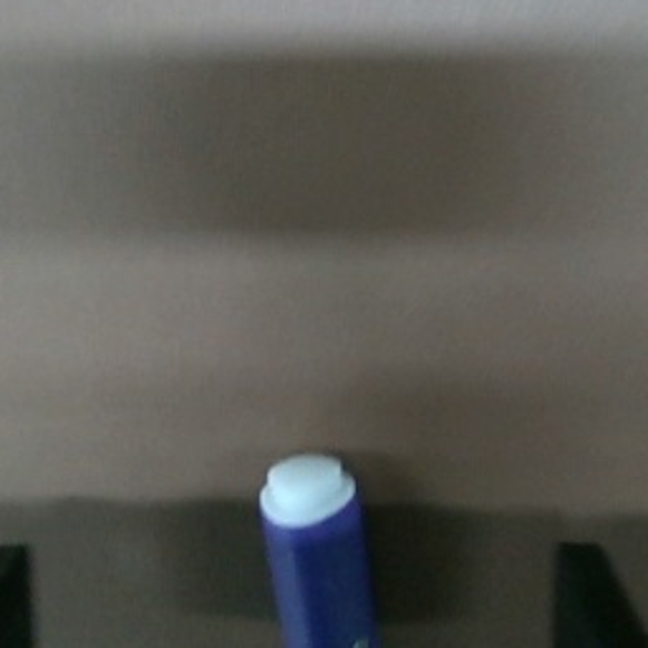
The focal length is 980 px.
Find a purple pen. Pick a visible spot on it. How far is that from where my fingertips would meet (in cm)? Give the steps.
Where the fingertips would meet: at (291, 574), depth: about 16.4 cm
Purple pen: at (308, 497), depth: about 15.0 cm
Ahead = object depth - fingertip depth = 15.0 - 16.4 = -1.4 cm
Right of the fingertips: about 0.4 cm
Down from the fingertips: about -1.7 cm
Distance = sqrt(ahead^2 + right^2 + down^2) = sqrt((-1.4)^2 + 0.4^2 + (-1.7)^2) = 2.2 cm
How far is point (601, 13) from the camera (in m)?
0.134
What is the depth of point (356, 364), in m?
0.148
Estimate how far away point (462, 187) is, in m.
0.141
